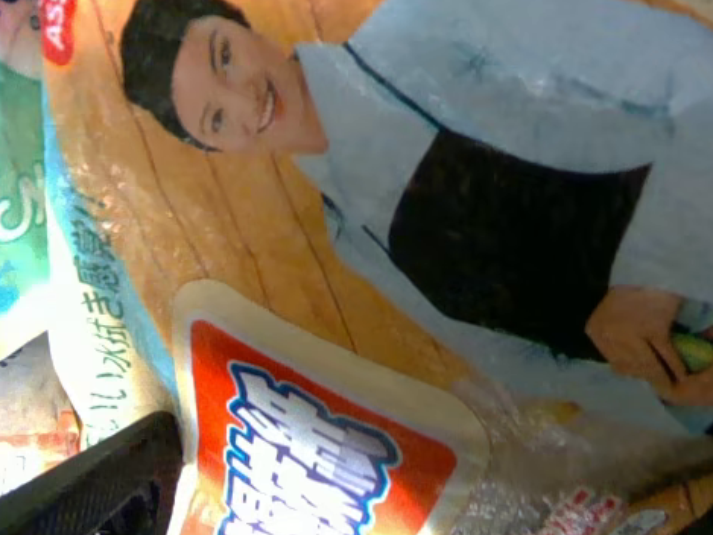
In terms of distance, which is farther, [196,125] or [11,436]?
[11,436]

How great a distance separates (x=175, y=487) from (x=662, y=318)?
91 mm

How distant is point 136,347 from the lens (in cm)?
8.4

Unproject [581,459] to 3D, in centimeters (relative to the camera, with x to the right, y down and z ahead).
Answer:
(2.8, 2.4, 5.9)

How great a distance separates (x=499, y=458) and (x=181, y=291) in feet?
0.158

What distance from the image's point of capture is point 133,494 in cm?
8.3

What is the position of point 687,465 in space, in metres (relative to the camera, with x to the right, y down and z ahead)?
(0.041, 0.025, 0.058)

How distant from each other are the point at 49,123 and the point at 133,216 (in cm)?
1.7

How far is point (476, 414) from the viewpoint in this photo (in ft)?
0.199

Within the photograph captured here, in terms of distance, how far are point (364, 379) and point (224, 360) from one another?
0.073 ft

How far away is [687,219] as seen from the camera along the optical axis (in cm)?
4.6

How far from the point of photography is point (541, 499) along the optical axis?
2.51 inches

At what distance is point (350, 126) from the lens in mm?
50

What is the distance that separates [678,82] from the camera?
0.141 ft

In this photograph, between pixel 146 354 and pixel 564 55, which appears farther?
pixel 146 354

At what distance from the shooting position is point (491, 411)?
0.060 meters

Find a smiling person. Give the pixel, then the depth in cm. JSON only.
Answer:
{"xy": [412, 297], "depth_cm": 5.5}
